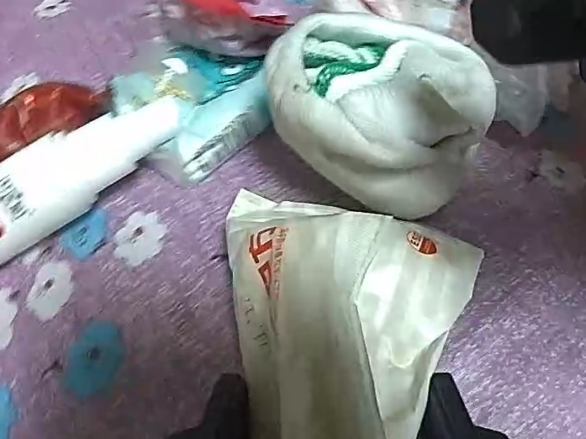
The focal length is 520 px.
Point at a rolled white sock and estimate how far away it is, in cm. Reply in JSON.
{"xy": [382, 114], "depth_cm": 12.5}
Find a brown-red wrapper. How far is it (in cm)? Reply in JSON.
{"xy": [28, 114], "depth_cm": 15.5}
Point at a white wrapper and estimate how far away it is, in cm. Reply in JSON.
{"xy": [340, 357], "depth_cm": 10.1}
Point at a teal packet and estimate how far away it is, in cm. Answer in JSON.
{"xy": [215, 105], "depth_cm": 16.9}
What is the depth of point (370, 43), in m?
0.140
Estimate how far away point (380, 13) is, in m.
0.170
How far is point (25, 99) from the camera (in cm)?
15.7
